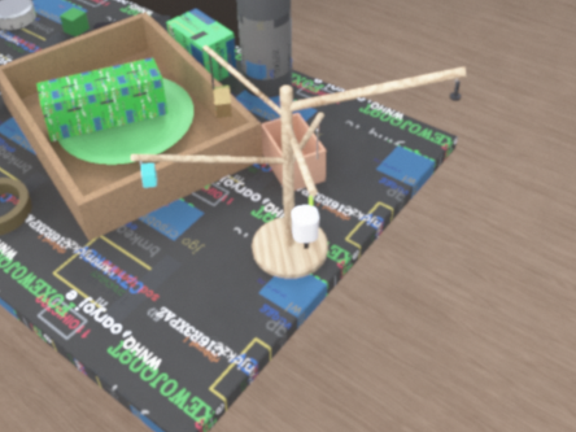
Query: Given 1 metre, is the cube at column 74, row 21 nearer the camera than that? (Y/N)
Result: N
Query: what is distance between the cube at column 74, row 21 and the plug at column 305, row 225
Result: 0.88 metres
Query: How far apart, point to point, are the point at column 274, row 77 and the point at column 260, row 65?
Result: 0.03 metres
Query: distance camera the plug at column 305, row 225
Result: 0.72 metres
